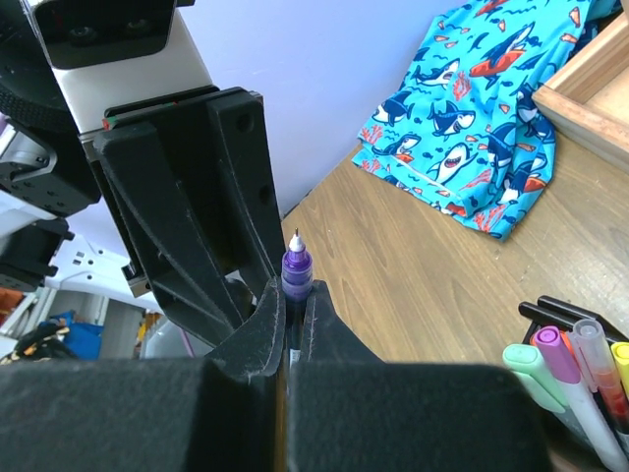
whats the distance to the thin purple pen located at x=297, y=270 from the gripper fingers I'd put it at 34 mm.
